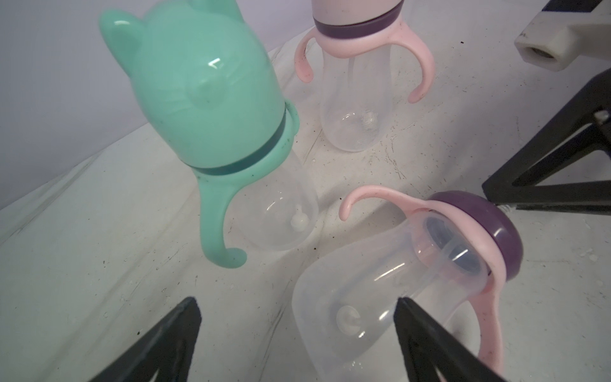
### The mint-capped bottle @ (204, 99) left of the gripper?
Yes.

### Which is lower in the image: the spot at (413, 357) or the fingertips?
The spot at (413, 357).

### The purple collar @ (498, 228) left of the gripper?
No.

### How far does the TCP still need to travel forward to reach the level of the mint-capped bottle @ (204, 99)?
About 3 cm.

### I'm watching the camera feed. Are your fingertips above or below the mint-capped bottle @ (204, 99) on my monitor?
Below.

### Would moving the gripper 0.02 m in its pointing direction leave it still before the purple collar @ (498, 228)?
Yes.

